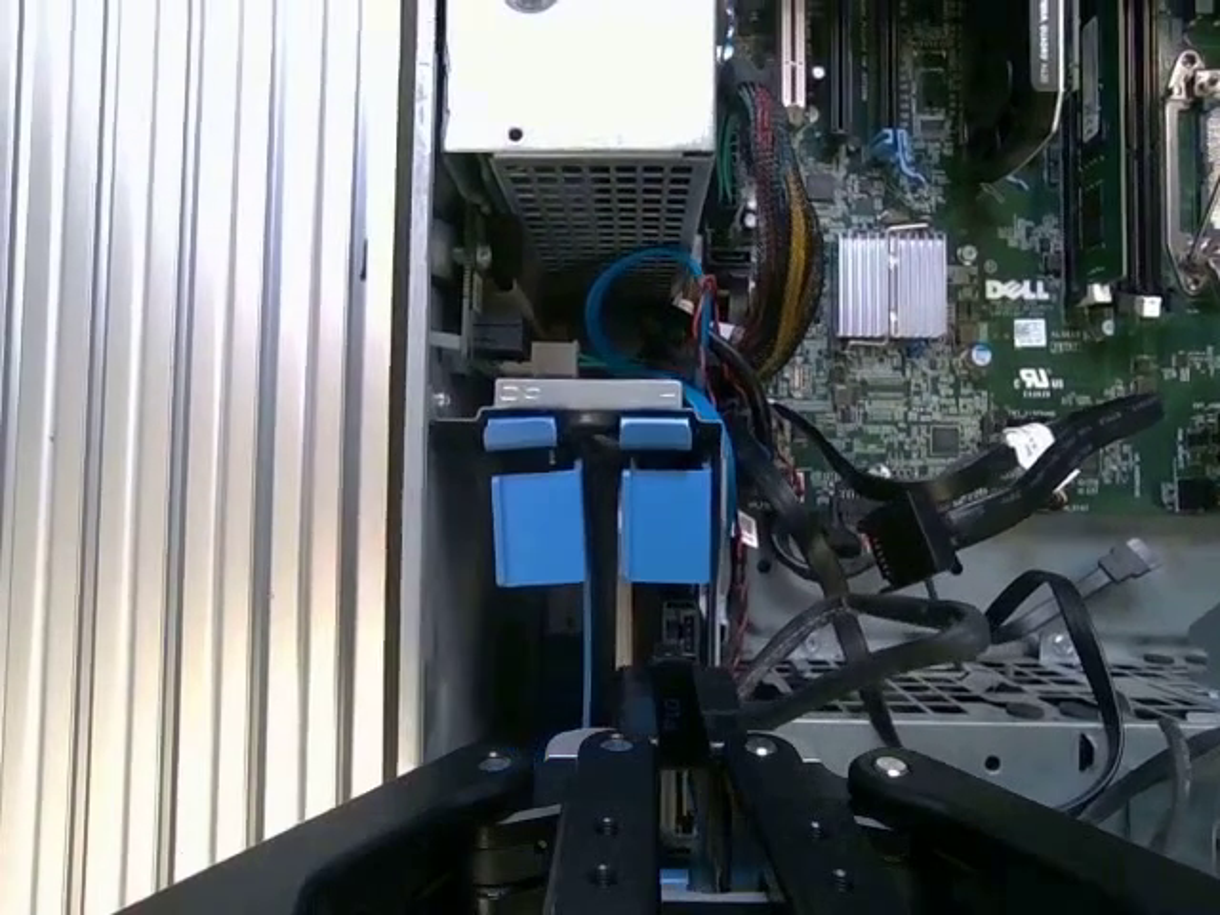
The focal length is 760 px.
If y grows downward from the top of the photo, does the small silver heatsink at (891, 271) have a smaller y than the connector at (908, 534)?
yes
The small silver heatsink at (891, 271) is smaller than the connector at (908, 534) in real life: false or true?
false
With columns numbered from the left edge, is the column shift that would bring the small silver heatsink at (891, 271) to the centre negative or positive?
negative
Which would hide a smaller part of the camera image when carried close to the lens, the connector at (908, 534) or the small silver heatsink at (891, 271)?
the connector
